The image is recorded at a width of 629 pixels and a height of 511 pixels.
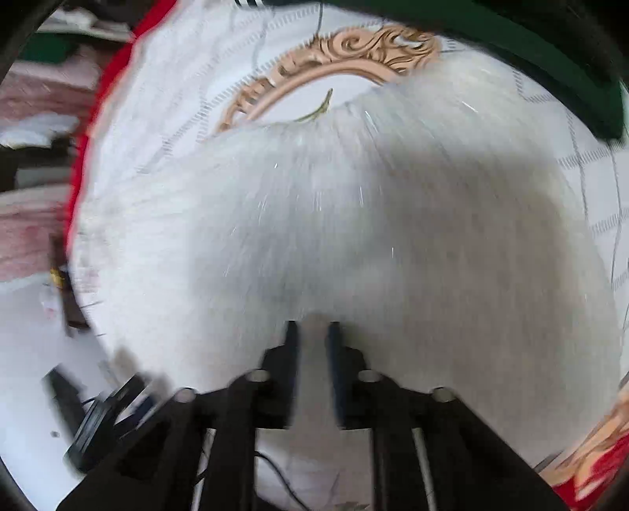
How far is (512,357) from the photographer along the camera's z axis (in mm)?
79
